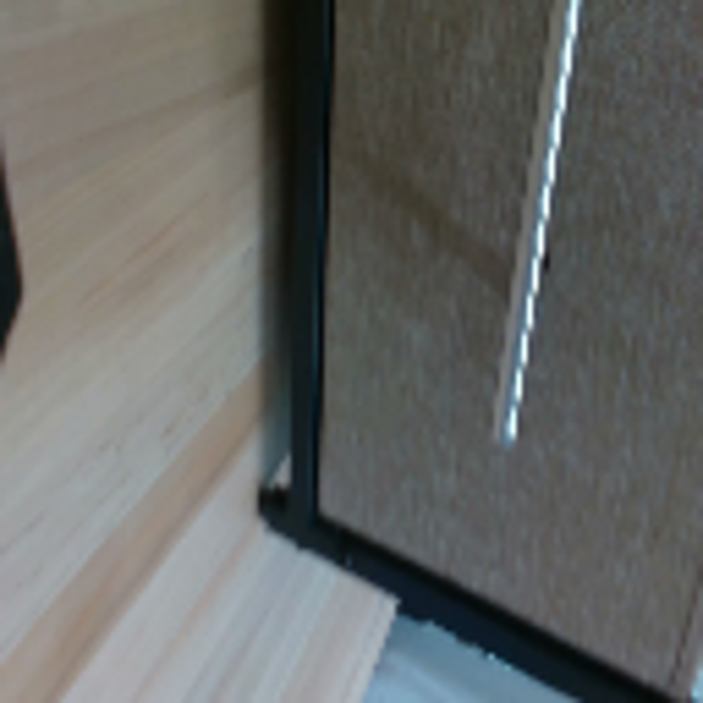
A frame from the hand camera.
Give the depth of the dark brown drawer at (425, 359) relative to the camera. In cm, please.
31.4
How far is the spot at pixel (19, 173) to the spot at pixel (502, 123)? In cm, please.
17.4
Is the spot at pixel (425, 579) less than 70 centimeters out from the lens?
Yes.
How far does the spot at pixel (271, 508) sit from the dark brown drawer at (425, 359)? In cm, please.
12.2
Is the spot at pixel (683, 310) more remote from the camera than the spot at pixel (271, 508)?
No.
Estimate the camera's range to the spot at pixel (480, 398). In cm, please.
30.7
